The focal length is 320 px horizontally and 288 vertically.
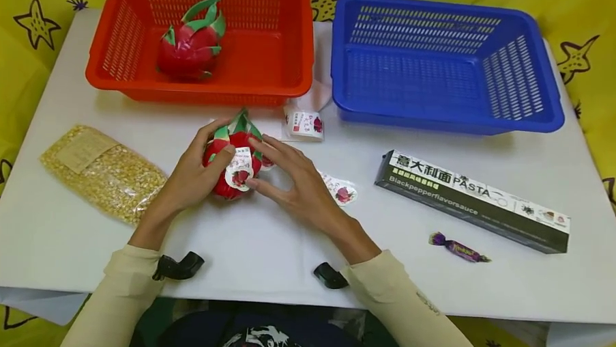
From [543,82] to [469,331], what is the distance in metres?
0.67

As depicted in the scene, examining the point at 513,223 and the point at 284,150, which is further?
the point at 513,223

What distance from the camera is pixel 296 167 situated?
446mm

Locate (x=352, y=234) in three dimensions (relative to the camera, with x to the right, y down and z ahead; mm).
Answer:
(56, 87, 442)

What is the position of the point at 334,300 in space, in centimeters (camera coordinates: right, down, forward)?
(3.5, 20.4, 49.5)

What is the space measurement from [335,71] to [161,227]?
361 mm

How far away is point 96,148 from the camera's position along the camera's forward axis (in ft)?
1.54

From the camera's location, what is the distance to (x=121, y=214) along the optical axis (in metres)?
0.45

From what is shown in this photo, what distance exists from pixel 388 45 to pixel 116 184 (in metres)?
0.58

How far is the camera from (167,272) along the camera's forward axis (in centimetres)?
40.8

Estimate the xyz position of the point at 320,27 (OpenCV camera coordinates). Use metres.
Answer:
(0.026, -0.335, 0.657)

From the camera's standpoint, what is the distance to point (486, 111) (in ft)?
2.08

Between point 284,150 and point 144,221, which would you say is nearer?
point 144,221

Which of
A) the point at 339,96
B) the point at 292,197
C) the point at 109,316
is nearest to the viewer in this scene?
the point at 109,316

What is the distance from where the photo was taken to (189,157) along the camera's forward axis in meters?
0.43

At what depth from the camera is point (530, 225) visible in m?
0.55

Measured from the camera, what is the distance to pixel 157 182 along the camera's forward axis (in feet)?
1.57

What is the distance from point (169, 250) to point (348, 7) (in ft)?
1.74

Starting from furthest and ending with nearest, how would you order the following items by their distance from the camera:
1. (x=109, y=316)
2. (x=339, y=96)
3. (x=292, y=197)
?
1. (x=339, y=96)
2. (x=292, y=197)
3. (x=109, y=316)

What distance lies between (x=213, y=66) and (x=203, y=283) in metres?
0.41

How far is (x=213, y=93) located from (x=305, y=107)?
0.17 m

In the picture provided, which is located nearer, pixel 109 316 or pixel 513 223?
pixel 109 316

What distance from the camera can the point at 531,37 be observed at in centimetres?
58.8
